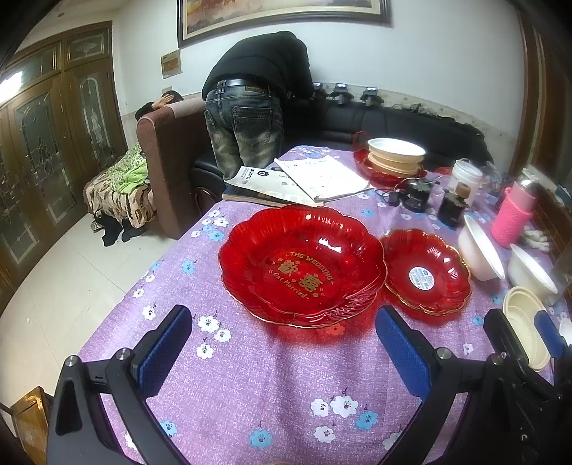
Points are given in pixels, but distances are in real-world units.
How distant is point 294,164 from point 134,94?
2.73 m

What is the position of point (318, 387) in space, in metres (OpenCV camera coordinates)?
(0.033, 0.139, 0.177)

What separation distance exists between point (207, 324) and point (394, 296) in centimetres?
23.3

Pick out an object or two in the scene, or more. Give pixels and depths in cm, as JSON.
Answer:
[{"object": "purple cloth", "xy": [250, 393], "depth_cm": 17.2}]

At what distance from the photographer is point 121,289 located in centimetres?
109.9

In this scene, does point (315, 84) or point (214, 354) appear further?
point (315, 84)

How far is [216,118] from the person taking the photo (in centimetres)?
74.9

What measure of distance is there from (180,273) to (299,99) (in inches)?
57.03

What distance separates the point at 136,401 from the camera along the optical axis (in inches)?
1.62

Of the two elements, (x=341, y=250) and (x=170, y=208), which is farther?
(x=170, y=208)

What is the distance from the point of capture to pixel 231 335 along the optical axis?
8.72 inches

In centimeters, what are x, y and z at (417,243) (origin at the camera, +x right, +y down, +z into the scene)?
(21.0, 0.3, 30.1)

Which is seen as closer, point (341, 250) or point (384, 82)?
point (341, 250)

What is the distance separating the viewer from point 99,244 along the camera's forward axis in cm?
142.4

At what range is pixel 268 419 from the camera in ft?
0.50

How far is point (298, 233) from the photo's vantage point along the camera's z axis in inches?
12.67

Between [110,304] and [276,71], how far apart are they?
1526 millimetres

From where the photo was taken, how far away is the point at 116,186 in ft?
4.45
